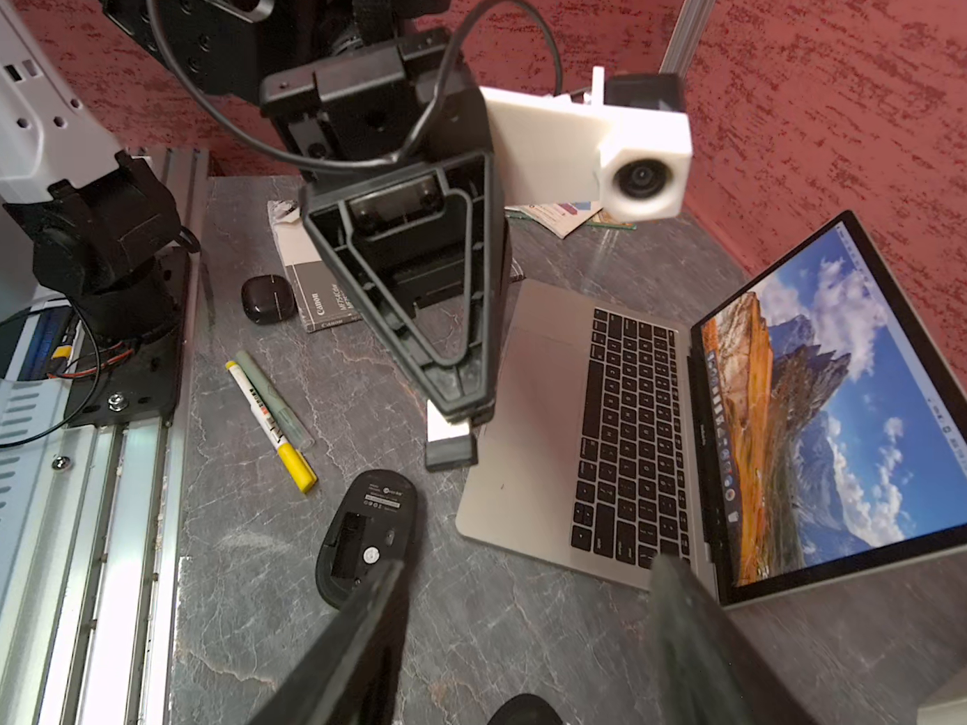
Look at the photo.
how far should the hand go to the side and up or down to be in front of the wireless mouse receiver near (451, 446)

left: 2.0 cm / up: 0.1 cm

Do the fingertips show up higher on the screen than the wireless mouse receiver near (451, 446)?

no

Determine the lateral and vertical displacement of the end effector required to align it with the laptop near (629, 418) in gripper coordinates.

right: 10.5 cm / down: 20.6 cm

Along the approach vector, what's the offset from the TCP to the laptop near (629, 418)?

32.1 cm

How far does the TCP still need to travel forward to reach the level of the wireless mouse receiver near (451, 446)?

3.8 cm

